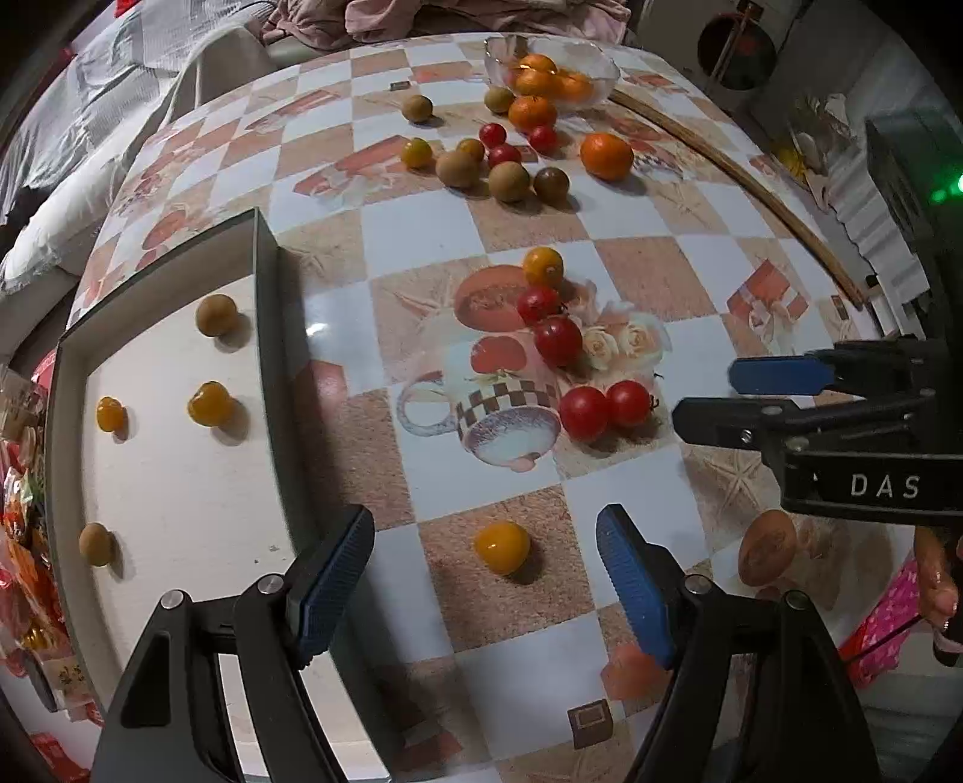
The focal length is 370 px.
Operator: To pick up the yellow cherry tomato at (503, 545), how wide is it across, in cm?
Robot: My estimate is 2 centimeters.
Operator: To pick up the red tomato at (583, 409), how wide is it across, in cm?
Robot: My estimate is 2 centimeters.
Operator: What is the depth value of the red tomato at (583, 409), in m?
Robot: 0.15 meters, roughly.
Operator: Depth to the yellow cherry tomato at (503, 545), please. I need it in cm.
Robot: 14 centimeters, roughly.
